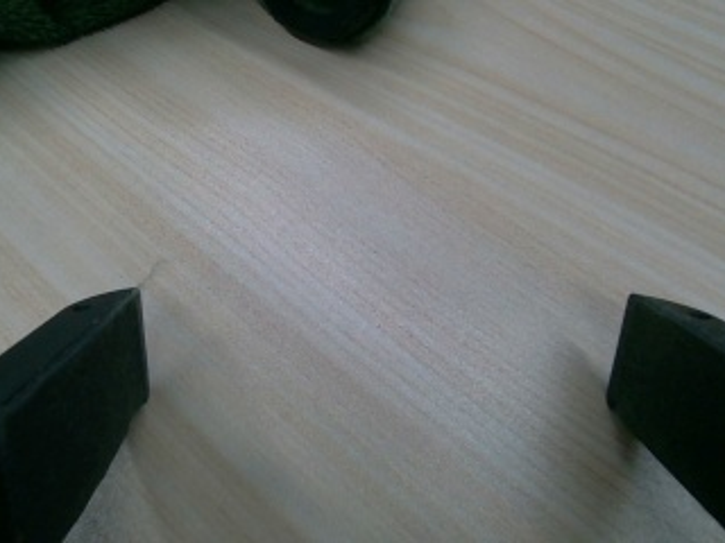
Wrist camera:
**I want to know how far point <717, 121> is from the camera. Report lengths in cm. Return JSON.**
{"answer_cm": 13.9}

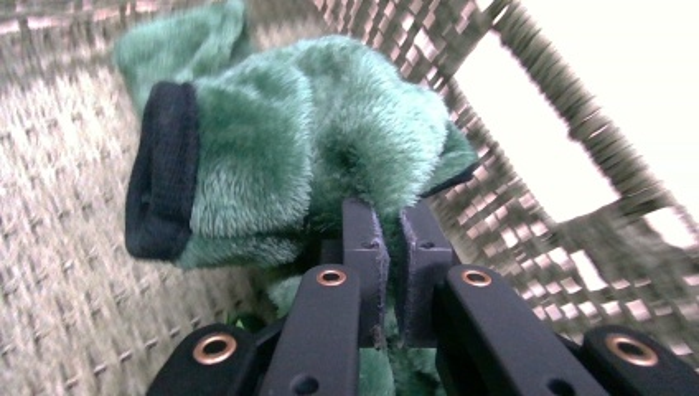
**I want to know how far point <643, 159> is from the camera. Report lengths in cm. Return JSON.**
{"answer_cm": 11.2}

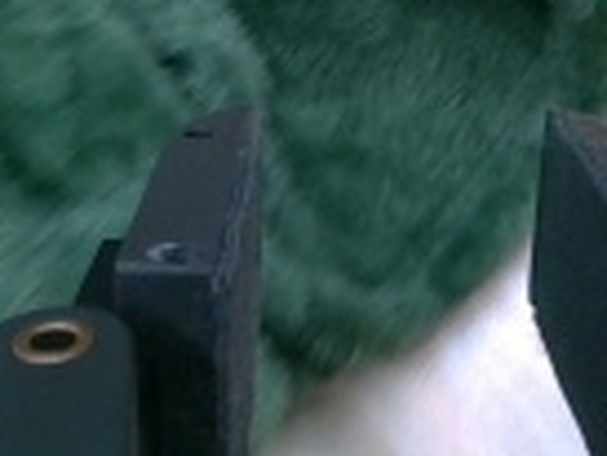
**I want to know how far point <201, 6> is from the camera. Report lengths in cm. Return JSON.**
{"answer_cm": 17.3}

